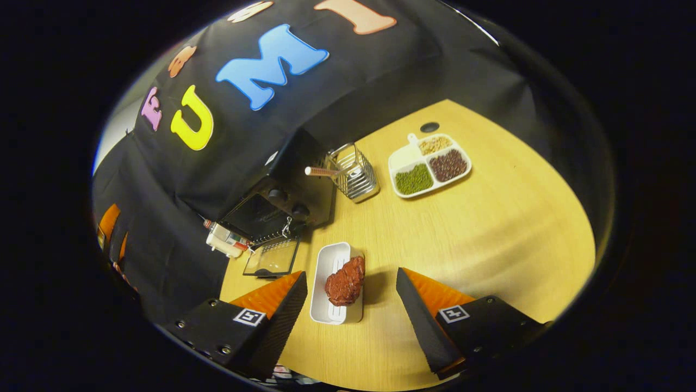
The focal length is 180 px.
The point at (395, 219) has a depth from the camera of 293 millimetres.
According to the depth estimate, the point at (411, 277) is 120 millimetres from the camera.
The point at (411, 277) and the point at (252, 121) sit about 696 millimetres from each other.
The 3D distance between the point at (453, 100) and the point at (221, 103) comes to 842 millimetres.
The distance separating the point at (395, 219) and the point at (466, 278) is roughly 165 millimetres.
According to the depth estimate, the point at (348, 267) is 211 millimetres from the camera.
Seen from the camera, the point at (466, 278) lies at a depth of 159 millimetres.
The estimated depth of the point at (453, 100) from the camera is 412 millimetres.
